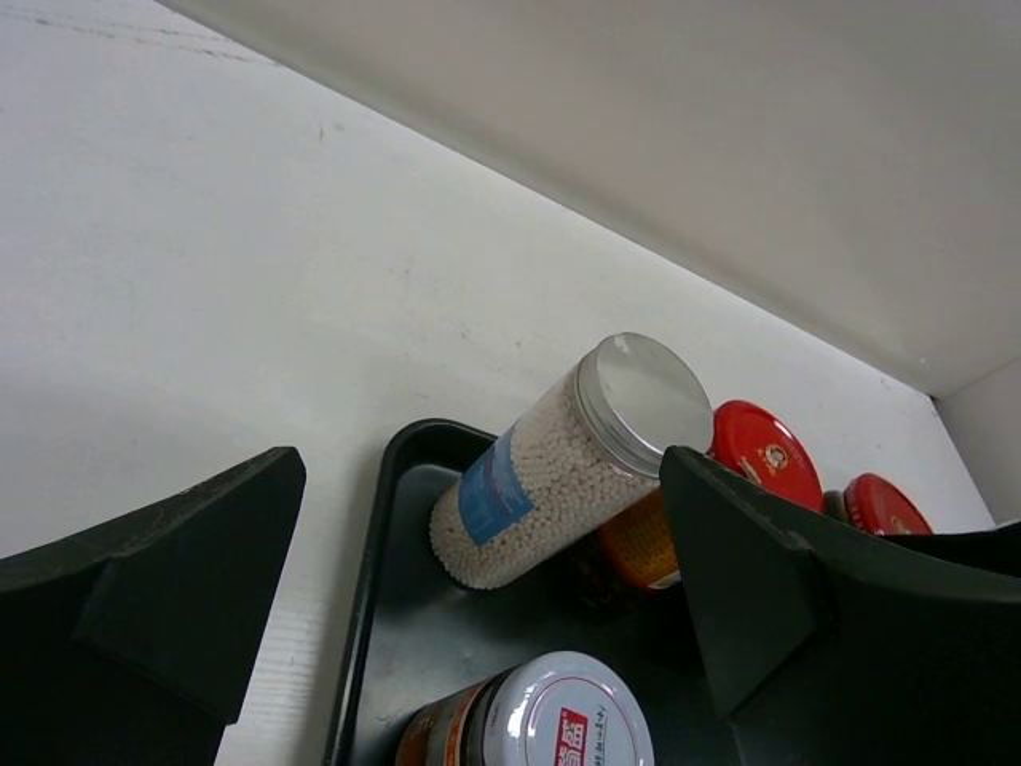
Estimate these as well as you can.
Looking at the picture, what's the actual width of the jar at column 583, row 454? Answer: About 6 centimeters.
Figure out whether the tray or the jar at column 583, row 454 is nearer the camera. Answer: the jar
